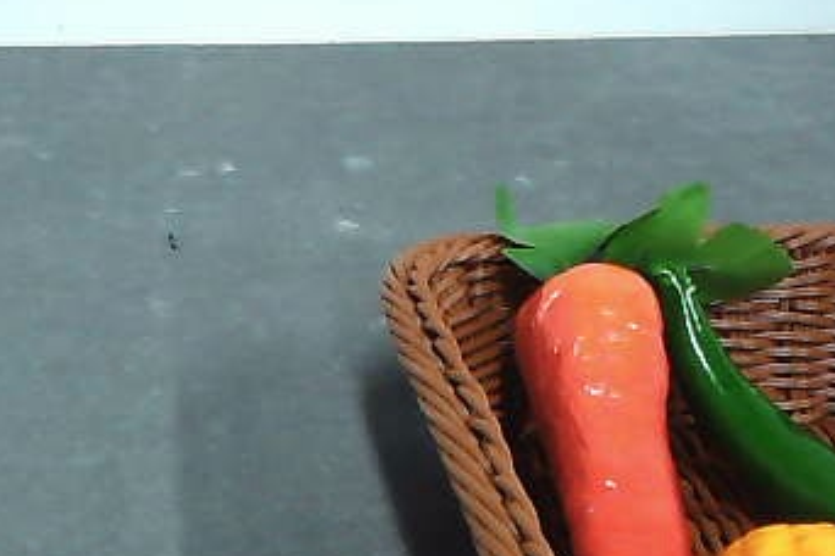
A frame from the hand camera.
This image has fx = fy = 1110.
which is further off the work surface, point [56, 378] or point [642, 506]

Point [642, 506].

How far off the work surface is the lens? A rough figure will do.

Approximately 8 inches.

